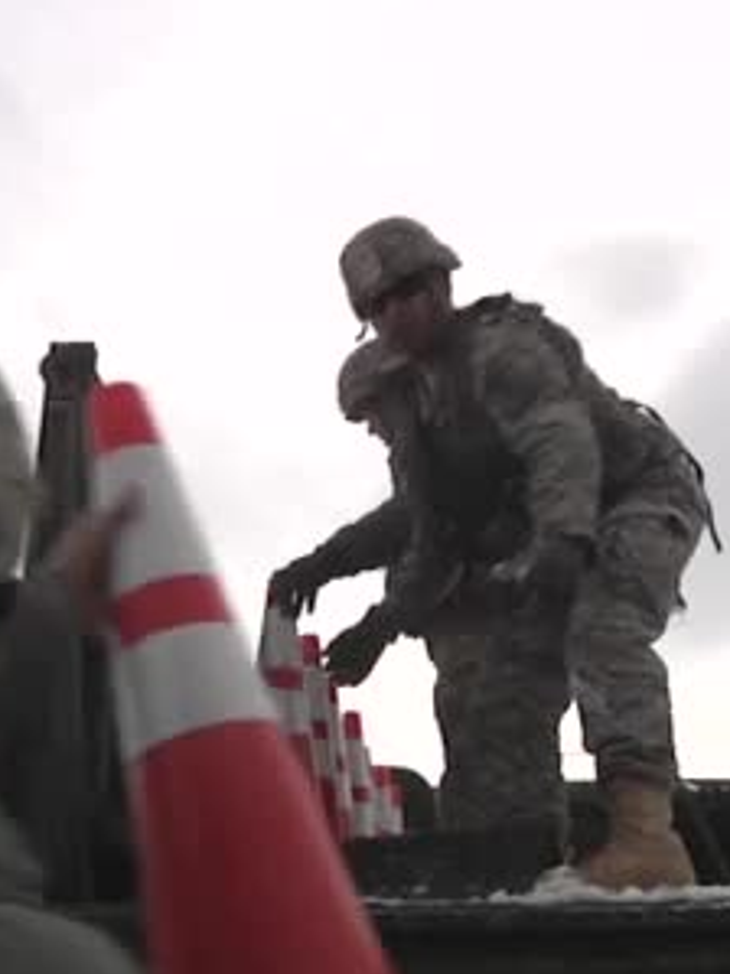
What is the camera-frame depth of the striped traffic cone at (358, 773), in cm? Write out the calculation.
Edge pixels: (355, 710), (366, 837)
Physical span across the view ~ 37.9 cm
Span in pixels = sqrt((366 - 355)**2 + (837 - 710)**2) = 127 px
Focal length ~ 1980 px
Depth = focal length * physical span / span in pixels = 1980 * 37.9 / 127 = 590.9 cm
